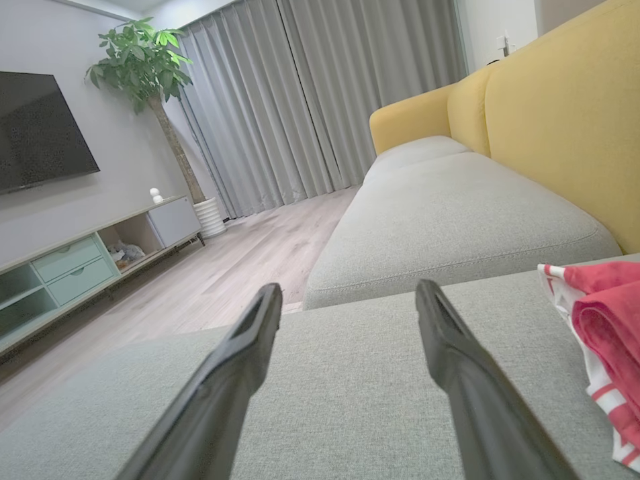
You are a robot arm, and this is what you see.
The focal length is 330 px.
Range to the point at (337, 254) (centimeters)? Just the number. 70.0
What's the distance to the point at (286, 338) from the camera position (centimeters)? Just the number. 39.9
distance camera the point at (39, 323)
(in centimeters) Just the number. 176.3
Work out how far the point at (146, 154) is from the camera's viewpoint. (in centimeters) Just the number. 322.2
